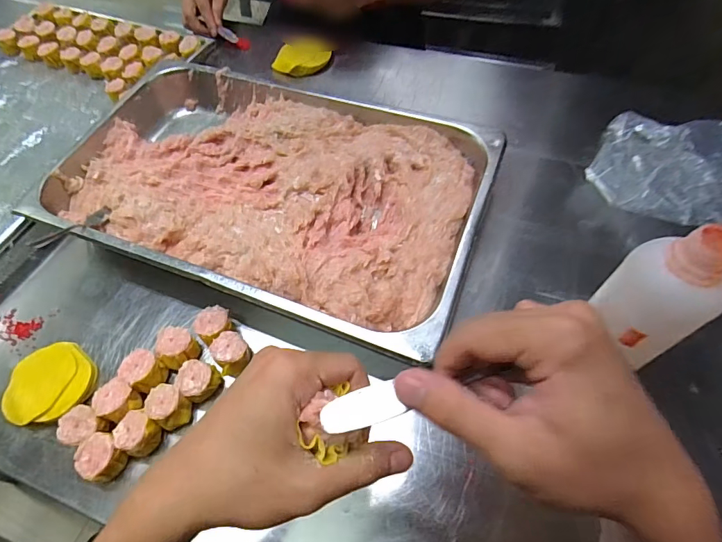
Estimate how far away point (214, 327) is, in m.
0.45
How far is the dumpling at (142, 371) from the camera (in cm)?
43.9
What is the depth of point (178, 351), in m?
0.44
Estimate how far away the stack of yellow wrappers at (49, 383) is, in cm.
45.0
